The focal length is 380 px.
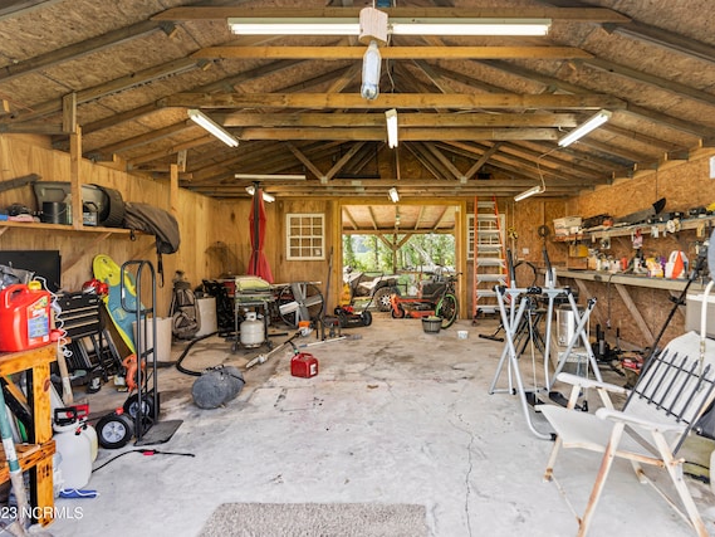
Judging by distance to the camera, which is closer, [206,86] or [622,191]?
[206,86]

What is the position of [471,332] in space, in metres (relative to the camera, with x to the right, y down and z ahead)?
(2.21, 1.23, 7.28)

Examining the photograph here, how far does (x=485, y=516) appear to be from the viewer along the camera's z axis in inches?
84.8

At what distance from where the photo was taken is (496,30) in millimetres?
2814

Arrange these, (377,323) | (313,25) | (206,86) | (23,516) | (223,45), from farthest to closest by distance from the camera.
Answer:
(377,323) → (206,86) → (223,45) → (313,25) → (23,516)

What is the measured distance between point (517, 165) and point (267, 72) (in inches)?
201

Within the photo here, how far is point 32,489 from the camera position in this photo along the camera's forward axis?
220 centimetres

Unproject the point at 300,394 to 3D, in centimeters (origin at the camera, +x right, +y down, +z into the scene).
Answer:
(-59, 134, 411)

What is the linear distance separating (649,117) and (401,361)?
4.14 m

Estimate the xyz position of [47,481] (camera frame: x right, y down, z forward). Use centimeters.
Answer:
(-175, 120, 225)

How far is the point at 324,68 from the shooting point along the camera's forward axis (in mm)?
5229

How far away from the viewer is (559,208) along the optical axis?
28.6 feet

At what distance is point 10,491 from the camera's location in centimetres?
237

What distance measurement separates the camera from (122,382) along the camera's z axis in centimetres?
436

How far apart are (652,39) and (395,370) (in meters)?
4.16

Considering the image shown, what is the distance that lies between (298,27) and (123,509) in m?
3.36

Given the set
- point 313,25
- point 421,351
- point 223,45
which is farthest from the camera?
point 421,351

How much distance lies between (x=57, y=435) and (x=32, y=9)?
114 inches

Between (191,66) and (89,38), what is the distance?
0.82 meters

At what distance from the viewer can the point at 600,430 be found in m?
2.29

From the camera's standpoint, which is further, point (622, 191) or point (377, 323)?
point (377, 323)

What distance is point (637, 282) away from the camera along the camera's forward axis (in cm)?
481

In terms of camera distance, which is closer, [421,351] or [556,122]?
[556,122]
